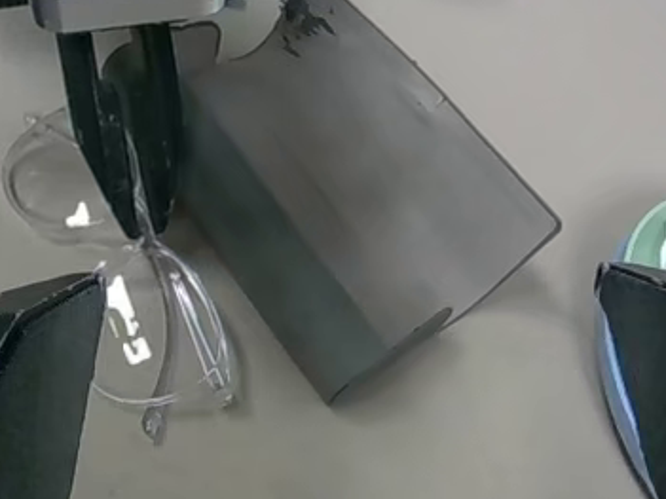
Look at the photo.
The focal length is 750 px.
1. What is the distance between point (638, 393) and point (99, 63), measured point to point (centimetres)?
17.8 centimetres.
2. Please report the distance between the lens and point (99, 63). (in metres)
0.218 metres.
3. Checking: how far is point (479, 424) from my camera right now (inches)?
10.5 inches.
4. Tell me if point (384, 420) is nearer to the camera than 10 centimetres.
No.
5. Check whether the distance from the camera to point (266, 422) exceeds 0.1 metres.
Yes.
